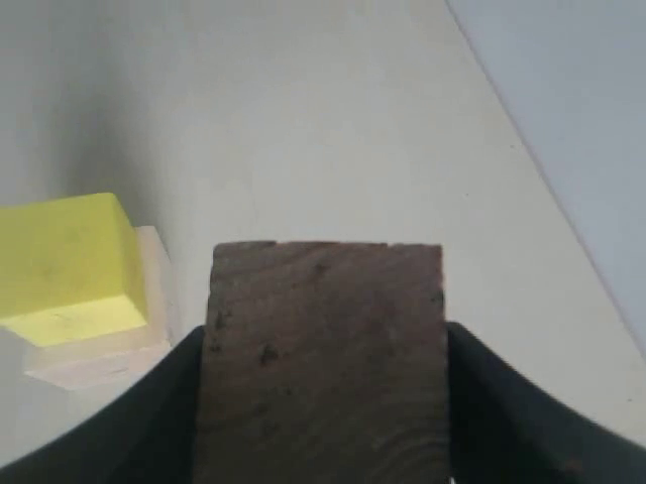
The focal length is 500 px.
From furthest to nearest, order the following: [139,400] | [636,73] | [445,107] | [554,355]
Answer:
[445,107] → [554,355] → [636,73] → [139,400]

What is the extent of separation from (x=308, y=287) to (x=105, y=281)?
19.0 centimetres

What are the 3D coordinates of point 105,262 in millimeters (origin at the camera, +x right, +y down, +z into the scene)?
(-110, 20, 256)

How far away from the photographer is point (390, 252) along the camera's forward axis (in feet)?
0.317

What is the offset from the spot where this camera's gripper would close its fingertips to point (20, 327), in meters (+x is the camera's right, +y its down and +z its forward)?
(-0.151, 0.018, 0.129)

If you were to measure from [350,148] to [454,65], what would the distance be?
0.163m

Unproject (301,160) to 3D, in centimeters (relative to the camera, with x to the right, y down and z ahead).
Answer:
(-1.9, -5.8, 46.0)

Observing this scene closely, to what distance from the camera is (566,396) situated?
394 millimetres

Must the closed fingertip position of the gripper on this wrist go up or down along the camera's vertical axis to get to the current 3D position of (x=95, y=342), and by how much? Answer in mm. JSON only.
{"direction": "down", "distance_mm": 36}

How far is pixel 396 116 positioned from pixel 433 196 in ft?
0.307

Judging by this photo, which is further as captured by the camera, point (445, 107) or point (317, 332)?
point (445, 107)

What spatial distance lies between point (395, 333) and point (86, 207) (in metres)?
0.227

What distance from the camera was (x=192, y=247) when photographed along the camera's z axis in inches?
16.19

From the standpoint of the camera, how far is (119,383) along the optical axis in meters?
0.361

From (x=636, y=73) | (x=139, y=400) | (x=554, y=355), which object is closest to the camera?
(x=139, y=400)

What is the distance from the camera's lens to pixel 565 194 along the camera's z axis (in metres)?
0.445

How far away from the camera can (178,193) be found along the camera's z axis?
43.1 centimetres

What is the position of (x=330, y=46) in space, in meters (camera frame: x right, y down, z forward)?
(0.010, -0.186, 0.524)

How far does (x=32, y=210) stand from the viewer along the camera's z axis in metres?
0.264

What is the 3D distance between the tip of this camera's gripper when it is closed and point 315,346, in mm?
31

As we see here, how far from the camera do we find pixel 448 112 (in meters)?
0.506

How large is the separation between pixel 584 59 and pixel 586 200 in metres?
0.114

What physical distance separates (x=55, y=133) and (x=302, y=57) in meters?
0.244

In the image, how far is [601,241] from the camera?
0.419 metres

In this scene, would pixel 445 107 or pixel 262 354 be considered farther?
pixel 445 107

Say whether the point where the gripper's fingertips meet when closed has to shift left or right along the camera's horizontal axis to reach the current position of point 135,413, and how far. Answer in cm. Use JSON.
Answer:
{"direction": "left", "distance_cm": 2.9}

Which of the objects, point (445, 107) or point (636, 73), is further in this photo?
point (445, 107)
